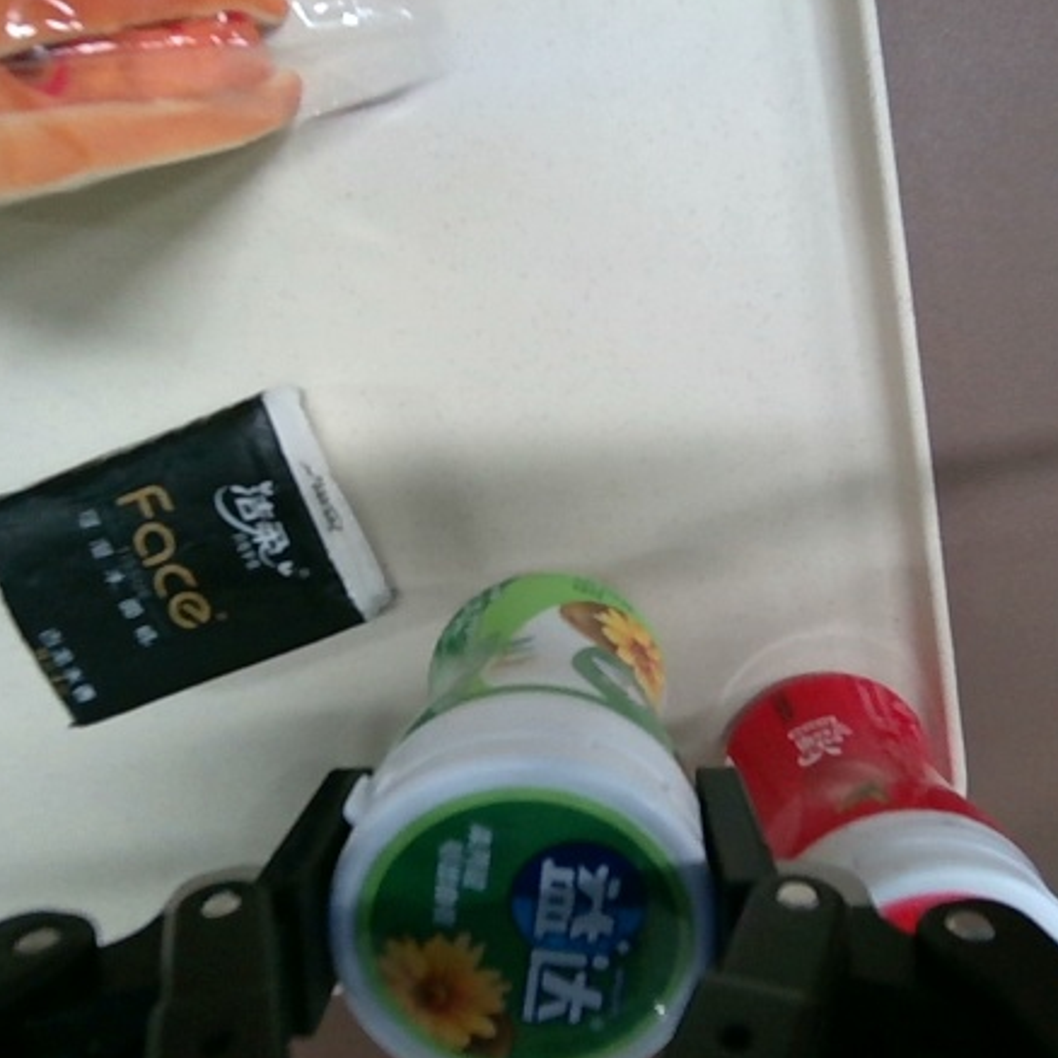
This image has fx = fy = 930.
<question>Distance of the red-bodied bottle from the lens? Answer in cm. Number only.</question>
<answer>19.2</answer>
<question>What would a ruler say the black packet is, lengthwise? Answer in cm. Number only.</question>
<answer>7.3</answer>
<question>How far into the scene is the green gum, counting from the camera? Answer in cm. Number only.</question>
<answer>12.3</answer>
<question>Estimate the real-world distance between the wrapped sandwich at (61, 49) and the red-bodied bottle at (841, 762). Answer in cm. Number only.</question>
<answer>18.9</answer>
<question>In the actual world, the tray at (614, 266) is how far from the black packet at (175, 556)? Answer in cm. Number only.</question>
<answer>11.4</answer>
